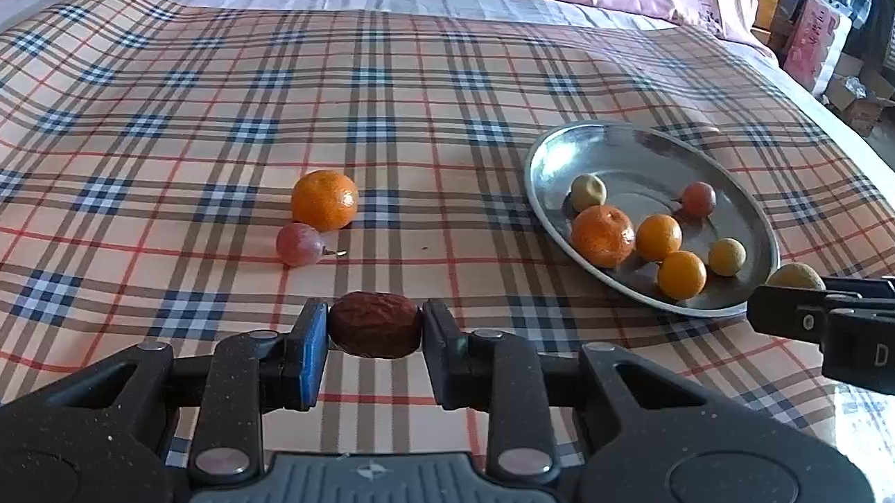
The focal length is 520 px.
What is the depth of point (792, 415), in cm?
17.8
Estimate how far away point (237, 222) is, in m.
0.34
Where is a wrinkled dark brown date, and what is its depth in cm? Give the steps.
Position in the image: (371, 325)
Endpoints: (373, 356), (376, 292)
Size in the image = √((376 - 373)² + (356 - 292)²) = 64 px
Physical size ≈ 1.7 cm
Depth = focal length · physical size / size in the image = 520 · 1.7 / 64 = 13.8 cm
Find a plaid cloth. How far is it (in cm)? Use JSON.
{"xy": [79, 190], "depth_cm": 34.4}
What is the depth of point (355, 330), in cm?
13.2
